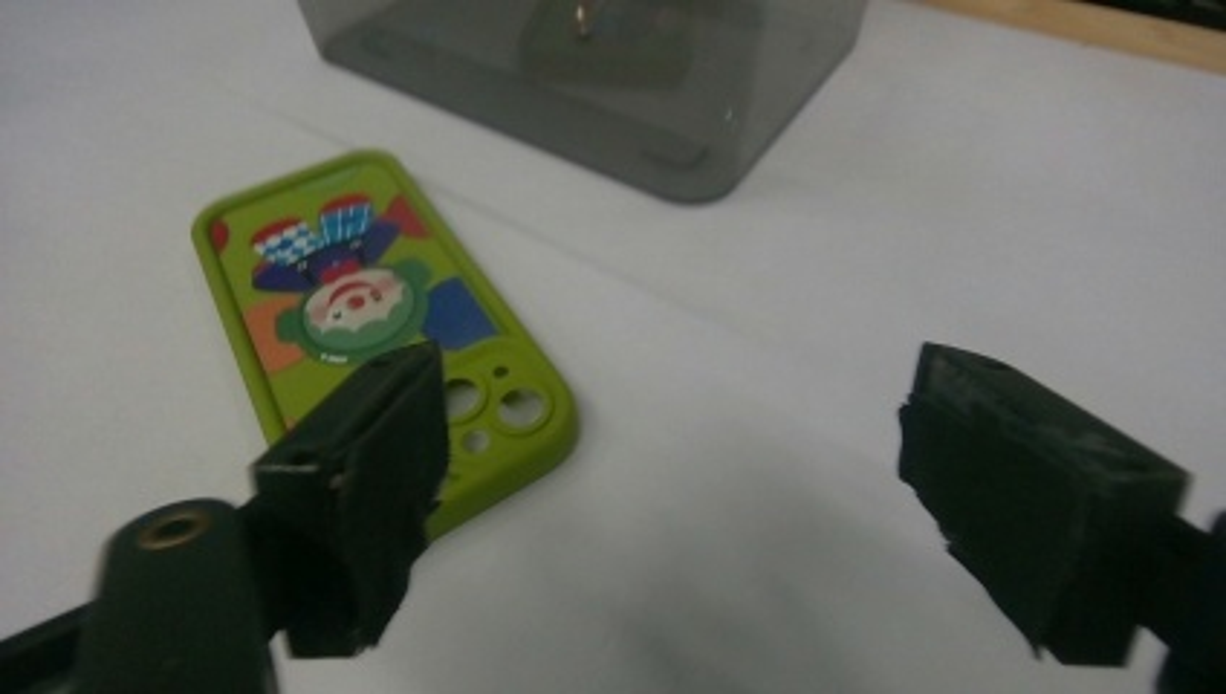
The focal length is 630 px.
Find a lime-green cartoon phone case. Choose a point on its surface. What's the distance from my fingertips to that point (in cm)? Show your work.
Where the fingertips would meet: pixel (661, 382), depth ≈ 11.2 cm
Lime-green cartoon phone case: pixel (342, 273), depth ≈ 20.2 cm
Forward = object depth - fingertip depth = 20.2 - 11.2 = 9.0 cm
Right of the fingertips ≈ -9.6 cm
Down from the fingertips ≈ -3.0 cm
Straight-line distance = sqrt(forward^2 + right^2 + down^2) = sqrt(9.0^2 + (-9.6)^2 + (-3.0)^2) = 13.5 cm
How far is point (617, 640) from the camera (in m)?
0.146
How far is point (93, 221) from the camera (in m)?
0.236
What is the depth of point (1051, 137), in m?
0.258
